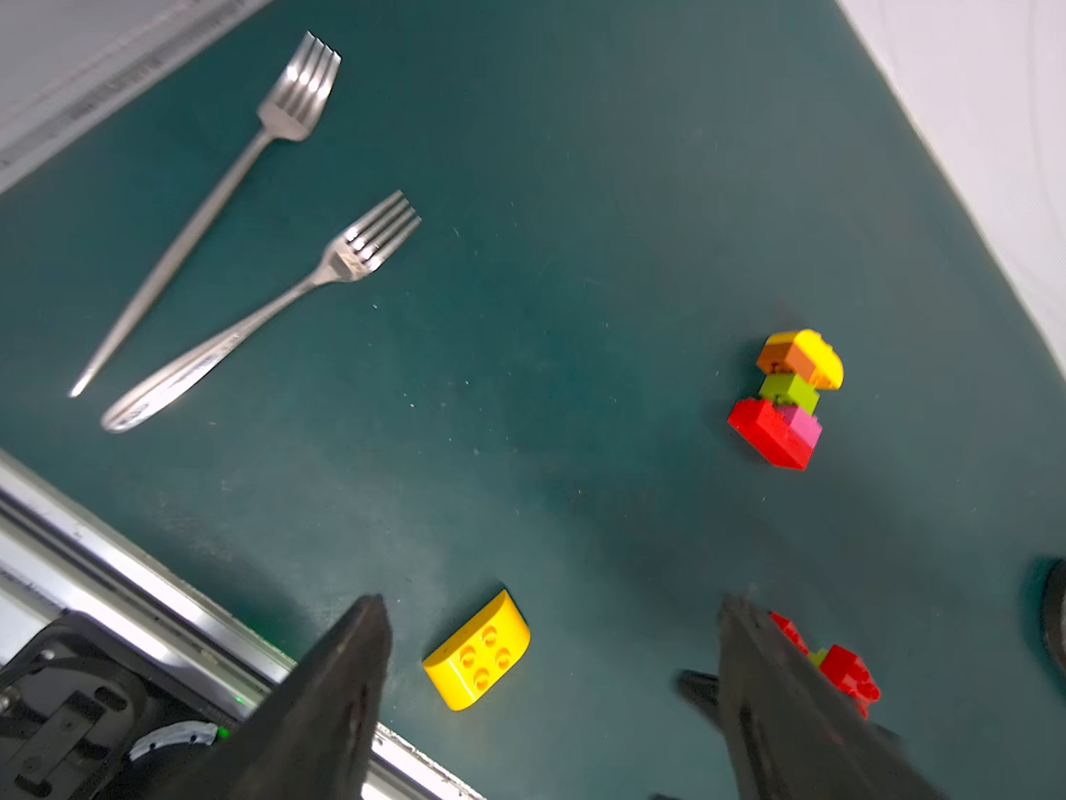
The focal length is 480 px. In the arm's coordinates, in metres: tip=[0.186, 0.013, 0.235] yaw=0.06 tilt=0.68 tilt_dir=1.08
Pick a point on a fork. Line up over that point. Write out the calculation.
Fork: at (357, 252)
Where the gripper would land: (419, 477)
Gap right in the picture ≈ -0.041 m
Gap up in the picture ≈ 0.130 m
Picture right, in the arm's axes = (cos(yaw), sin(yaw)) = (cos(0.06), sin(0.06)) = (0.998, 0.060)
Picture up, in the arm's axes = (-sin(yaw), cos(yaw)) = (-0.060, 0.998)
Move = gap right * picture right + gap up * picture up = -0.041 * (0.998, 0.060) + 0.130 * (-0.060, 0.998) = (-0.049, 0.127) m
New position = tip + move = (0.186, 0.013) + (-0.049, 0.127) = (0.137, 0.140) m
Length of the move = sqrt((-0.049)^2 + 0.127^2) = 0.136 m
Lined up to begin with (within 0.02 m)? 0.136 >= 0.02, so no
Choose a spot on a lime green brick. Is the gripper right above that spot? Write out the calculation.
Lime green brick: at (787, 389)
Where the gripper would land: (419, 477)
Gap right in the picture ≈ 0.276 m
Gap up in the picture ≈ 0.054 m
Picture right, in the arm's axes = (cos(yaw), sin(yaw)) = (cos(0.06), sin(0.06)) = (0.998, 0.060)
Picture up, in the arm's axes = (-sin(yaw), cos(yaw)) = (-0.060, 0.998)
Move = gap right * picture right + gap up * picture up = 0.276 * (0.998, 0.060) + 0.054 * (-0.060, 0.998) = (0.272, 0.070) m
New position = tip + move = (0.186, 0.013) + (0.272, 0.070) = (0.458, 0.083) m
Length of the move = sqrt(0.272^2 + 0.070^2) = 0.281 m
Lined up (within 0.02 m)? 0.281 >= 0.02, so no
